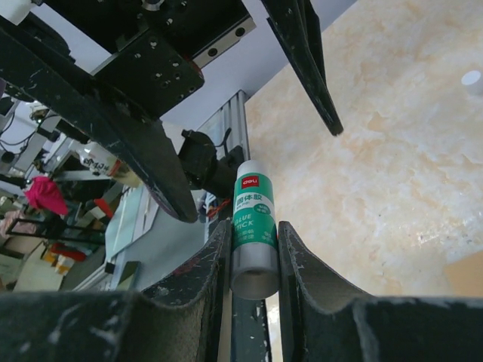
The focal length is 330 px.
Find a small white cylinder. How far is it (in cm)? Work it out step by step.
Pixel: (472, 81)
Endpoints: (467, 72), (482, 93)
Size in pixels = √((482 - 467)² + (93 - 72)²) = 26 px
Real size ≈ 2.9 cm
Depth = focal length × real size / size in pixels = 330 × 2.9 / 26 = 36.8 cm
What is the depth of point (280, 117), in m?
0.647
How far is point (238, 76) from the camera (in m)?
0.810
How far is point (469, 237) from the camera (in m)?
0.310
